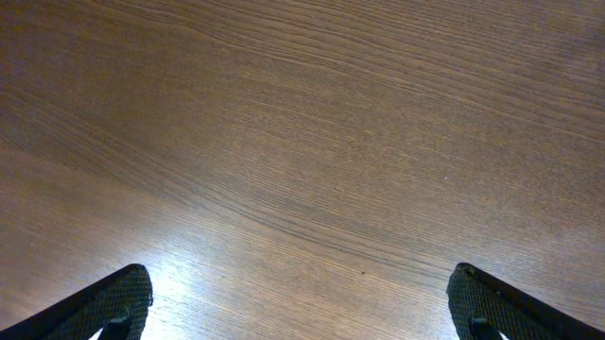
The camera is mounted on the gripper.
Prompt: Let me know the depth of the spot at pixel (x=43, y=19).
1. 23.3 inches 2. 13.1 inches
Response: 2.

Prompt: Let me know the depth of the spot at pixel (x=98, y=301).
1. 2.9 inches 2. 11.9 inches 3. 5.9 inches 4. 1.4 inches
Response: 1.

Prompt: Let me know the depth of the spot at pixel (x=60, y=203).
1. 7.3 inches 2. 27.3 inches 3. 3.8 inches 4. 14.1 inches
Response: 4.

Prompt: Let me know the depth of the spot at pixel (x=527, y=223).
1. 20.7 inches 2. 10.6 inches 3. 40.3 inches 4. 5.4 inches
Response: 2.

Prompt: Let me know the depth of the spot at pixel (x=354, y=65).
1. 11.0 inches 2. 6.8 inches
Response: 1.

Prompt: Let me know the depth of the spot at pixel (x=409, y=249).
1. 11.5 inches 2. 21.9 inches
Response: 1.

